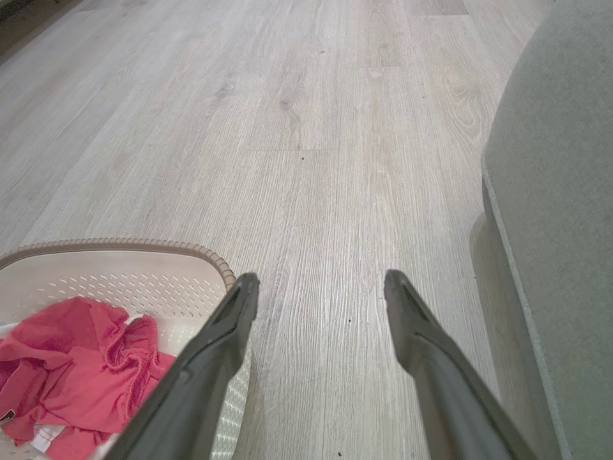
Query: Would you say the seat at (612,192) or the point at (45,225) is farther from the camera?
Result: point at (45,225)
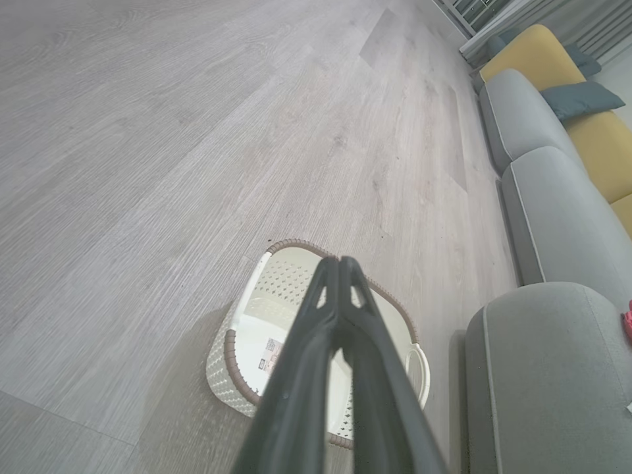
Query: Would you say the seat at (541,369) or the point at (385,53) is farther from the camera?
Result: point at (385,53)
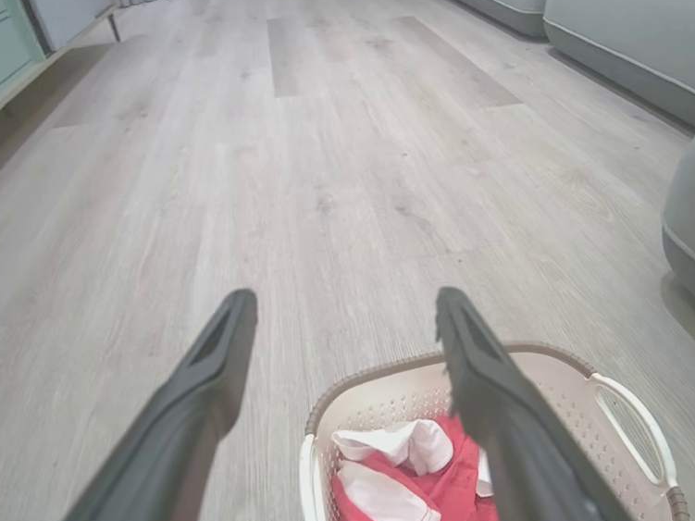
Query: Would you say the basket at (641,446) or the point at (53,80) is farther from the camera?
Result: point at (53,80)
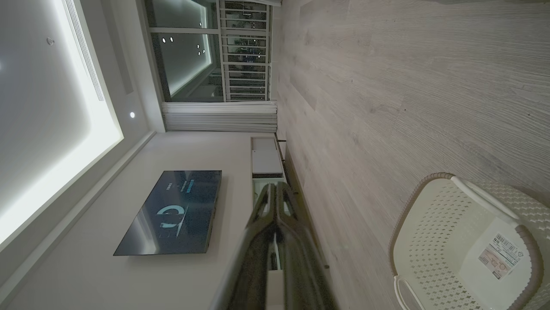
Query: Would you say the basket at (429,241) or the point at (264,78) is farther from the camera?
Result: point at (264,78)
